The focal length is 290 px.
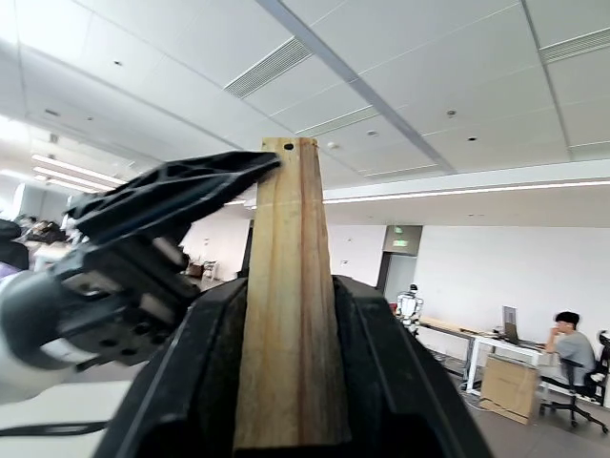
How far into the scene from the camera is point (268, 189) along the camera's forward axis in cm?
11.4

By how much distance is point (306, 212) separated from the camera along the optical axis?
0.354ft

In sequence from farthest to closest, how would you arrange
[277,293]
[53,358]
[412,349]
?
[53,358]
[277,293]
[412,349]

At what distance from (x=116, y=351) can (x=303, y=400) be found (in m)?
0.138

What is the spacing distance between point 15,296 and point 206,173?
0.452ft

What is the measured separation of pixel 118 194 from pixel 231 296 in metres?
0.086

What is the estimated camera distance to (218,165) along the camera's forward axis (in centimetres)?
12.2

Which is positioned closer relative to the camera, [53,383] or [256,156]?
[256,156]

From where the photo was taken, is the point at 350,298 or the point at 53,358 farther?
the point at 53,358

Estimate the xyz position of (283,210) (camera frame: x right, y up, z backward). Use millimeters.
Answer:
(-6, 16, -108)

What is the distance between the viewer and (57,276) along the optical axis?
0.153m

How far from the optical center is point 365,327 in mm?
65

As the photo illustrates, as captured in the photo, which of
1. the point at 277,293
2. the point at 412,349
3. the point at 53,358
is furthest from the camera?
the point at 53,358

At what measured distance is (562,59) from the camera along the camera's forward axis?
1.454 metres

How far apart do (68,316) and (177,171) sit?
0.331 feet

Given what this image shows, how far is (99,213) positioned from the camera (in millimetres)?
122

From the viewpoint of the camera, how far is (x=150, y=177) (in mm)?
126

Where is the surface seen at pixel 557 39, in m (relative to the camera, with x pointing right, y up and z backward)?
(1.232, 1.028, -1.359)

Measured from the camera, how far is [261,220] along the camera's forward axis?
0.107 m

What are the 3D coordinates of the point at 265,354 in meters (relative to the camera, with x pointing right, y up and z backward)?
(-0.010, -0.027, -0.078)

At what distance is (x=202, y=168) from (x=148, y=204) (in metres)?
0.026

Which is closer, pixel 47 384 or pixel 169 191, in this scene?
pixel 169 191
